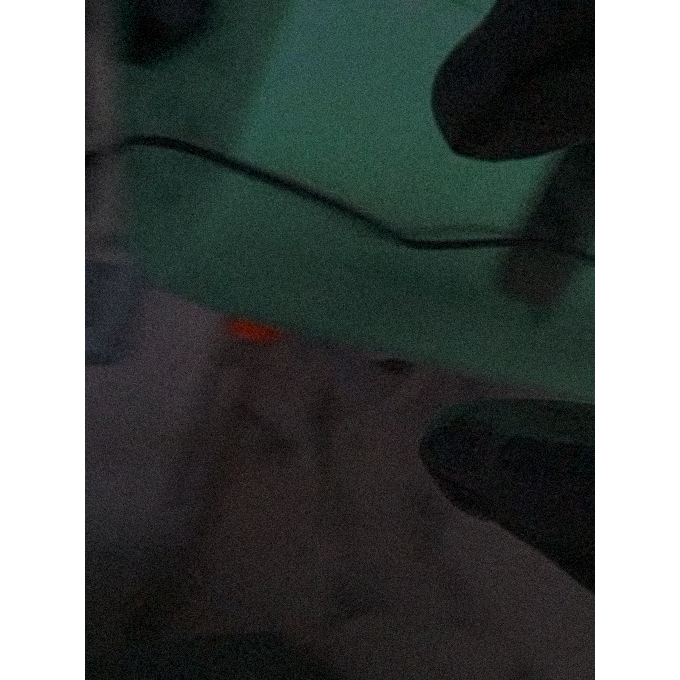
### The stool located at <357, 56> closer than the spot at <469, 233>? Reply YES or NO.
YES.

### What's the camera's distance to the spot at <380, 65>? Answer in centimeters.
40.1 cm.

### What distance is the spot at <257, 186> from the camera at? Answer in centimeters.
40.8 cm.

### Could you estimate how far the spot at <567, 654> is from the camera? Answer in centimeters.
90.9 cm.

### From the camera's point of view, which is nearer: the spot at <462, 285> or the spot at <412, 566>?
The spot at <462, 285>.

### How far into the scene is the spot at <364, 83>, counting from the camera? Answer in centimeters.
40.2 cm.

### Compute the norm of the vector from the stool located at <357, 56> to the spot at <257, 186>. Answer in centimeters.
8.2 cm.

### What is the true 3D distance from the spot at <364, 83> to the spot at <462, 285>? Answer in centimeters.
17.3 cm.

